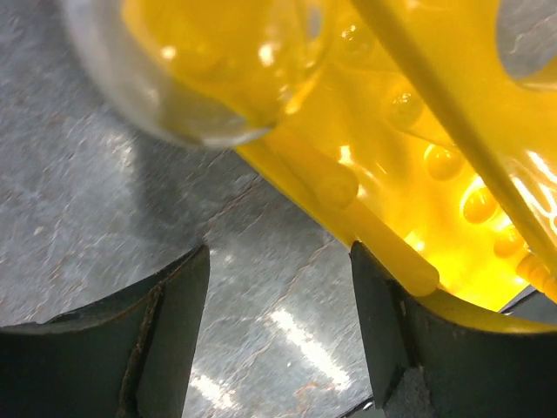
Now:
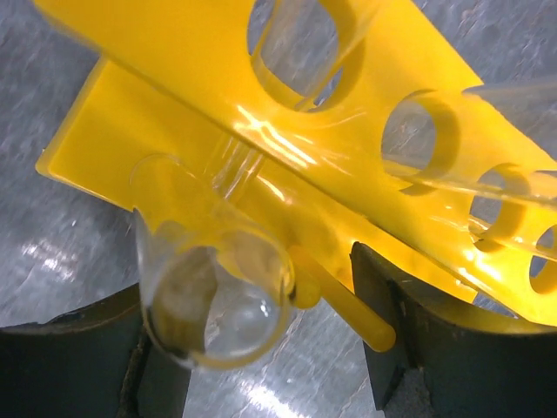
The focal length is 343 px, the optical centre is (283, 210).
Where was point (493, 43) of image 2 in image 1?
out of view
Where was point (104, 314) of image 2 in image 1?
on the gripper
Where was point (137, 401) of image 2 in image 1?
on the gripper
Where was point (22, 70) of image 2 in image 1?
out of view
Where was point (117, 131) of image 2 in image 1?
out of view
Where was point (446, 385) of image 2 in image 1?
on the gripper
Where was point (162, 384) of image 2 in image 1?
on the gripper
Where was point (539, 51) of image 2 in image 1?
out of view
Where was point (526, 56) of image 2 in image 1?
out of view
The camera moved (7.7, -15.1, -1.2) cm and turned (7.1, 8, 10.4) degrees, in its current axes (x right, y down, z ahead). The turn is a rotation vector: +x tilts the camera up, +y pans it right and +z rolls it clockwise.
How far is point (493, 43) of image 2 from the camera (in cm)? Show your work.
Same point in image 1: out of view, so can't triangulate
Estimated depth ≈ 19.2 cm
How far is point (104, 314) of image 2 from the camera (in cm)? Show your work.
Same point in image 1: it moves with the camera, so can't triangulate
Estimated depth ≈ 7.7 cm
